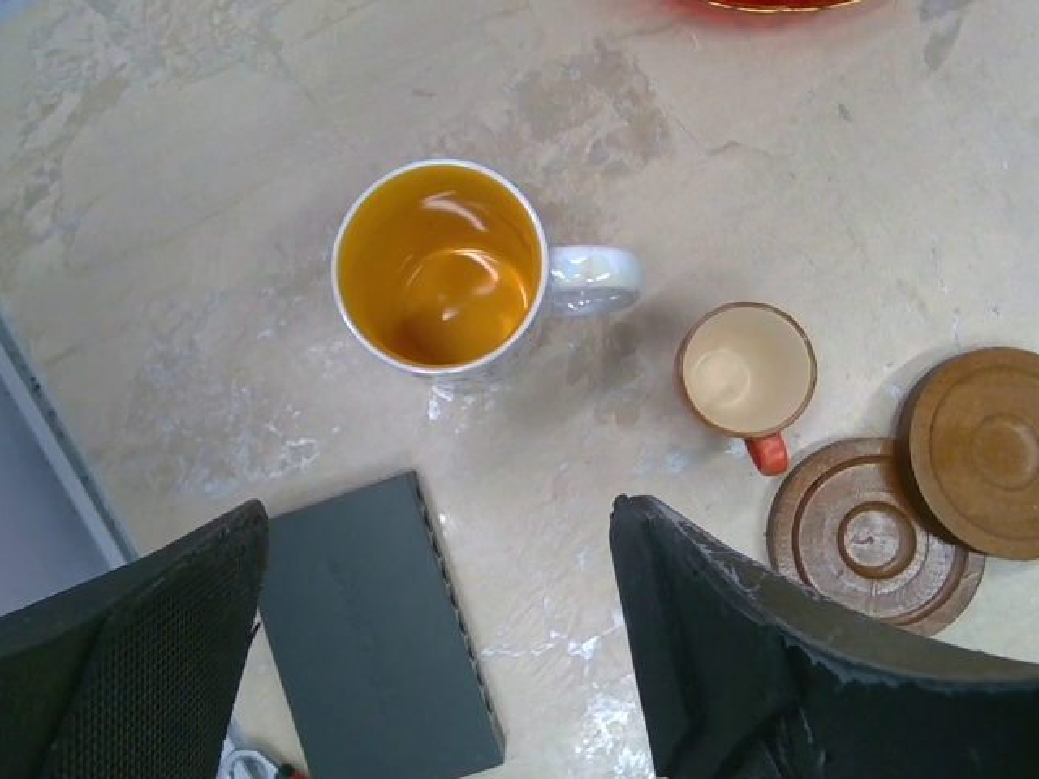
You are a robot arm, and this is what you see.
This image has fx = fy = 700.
Does a rightward nudge carry the mug seen at (747, 361) away from the centre or toward the centre of the image? away from the centre
With x growing to the right, is centre_x minus the mug seen at (747, 361)'s x less than zero? yes
If you read the photo like a line of Hebrew text, does the brown saucer seen at (1005, 429) come after or before the middle? before
